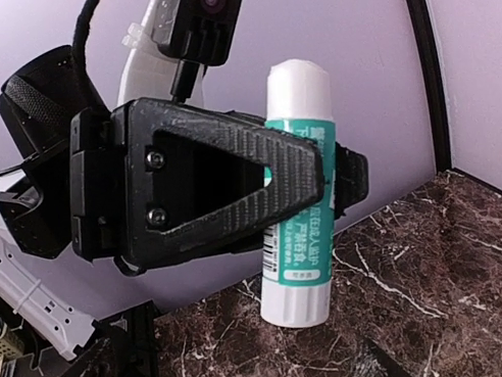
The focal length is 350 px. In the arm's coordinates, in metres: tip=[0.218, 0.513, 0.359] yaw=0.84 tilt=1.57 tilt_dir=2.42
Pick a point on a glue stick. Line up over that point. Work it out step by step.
Glue stick: at (297, 264)
Where the gripper would land: below the image
Offset right in the image ≈ 0.025 m
Offset up in the image ≈ 0.020 m
Image right, in the arm's axes = (cos(yaw), sin(yaw)) = (cos(0.84), sin(0.84)) = (0.667, 0.745)
Image up, in the arm's axes = (-sin(yaw), cos(yaw)) = (-0.745, 0.667)
Move = offset right × image right + offset up × image up = 0.025 × (0.667, 0.745) + 0.020 × (-0.745, 0.667) = (0.002, 0.032) m
Target = tip + move = (0.218, 0.513) + (0.002, 0.032) = (0.220, 0.545) m
Distance to move = √(0.002² + 0.032²) = 0.032 m
Lined up already (within 0.02 m)? 0.032 ≥ 0.02, so no
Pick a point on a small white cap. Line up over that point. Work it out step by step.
Small white cap: at (297, 83)
Where the gripper would land: below the image
Offset right in the image ≈ 0.041 m
Offset up in the image ≈ 0.046 m
Image right, in the arm's axes = (cos(yaw), sin(yaw)) = (cos(0.84), sin(0.84)) = (0.667, 0.745)
Image up, in the arm's axes = (-sin(yaw), cos(yaw)) = (-0.745, 0.667)
Move = offset right × image right + offset up × image up = 0.041 × (0.667, 0.745) + 0.046 × (-0.745, 0.667) = (-0.007, 0.061) m
Target = tip + move = (0.218, 0.513) + (-0.007, 0.061) = (0.211, 0.574) m
Distance to move = √((-0.007)² + 0.061²) = 0.061 m
Lined up already (within 0.02 m)? 0.061 ≥ 0.02, so no
